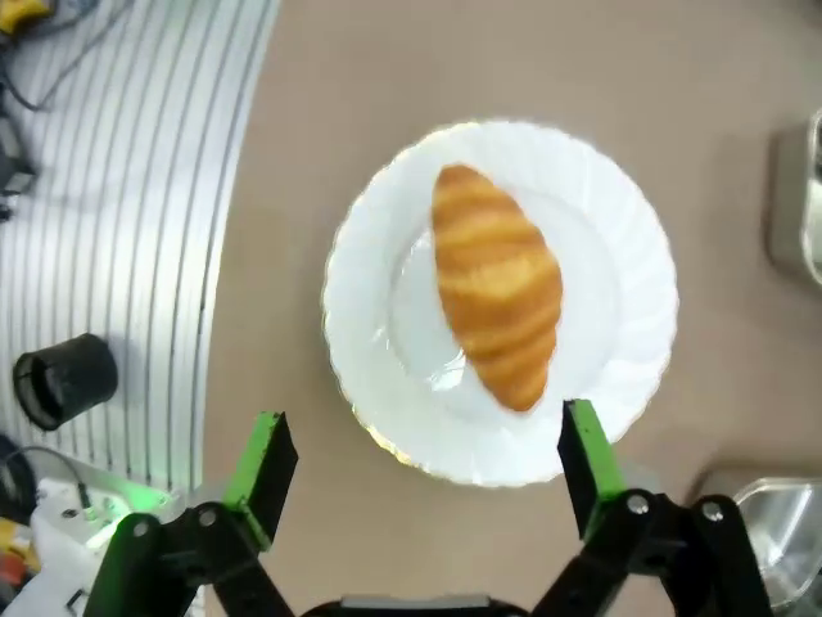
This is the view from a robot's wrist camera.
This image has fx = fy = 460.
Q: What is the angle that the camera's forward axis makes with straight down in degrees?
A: 7 degrees
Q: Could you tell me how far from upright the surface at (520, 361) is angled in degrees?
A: 69 degrees
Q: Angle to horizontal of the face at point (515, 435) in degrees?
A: 8 degrees
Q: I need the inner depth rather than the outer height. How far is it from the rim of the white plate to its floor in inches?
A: 0.4 inches
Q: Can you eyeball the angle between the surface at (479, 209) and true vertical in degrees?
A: 72 degrees
